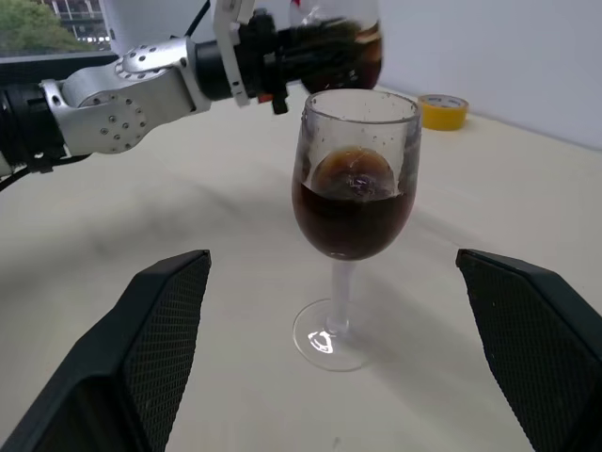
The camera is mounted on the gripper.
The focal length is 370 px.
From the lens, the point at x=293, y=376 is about 265 millimeters away.
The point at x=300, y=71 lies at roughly 299 millimeters from the camera.
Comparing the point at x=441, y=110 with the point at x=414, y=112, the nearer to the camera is the point at x=414, y=112.
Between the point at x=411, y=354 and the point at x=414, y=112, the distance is 177 millimeters.
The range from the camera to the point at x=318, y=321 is 304 millimeters.
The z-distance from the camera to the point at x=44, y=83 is 298 millimeters.
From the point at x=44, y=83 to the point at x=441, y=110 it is 574 millimeters.
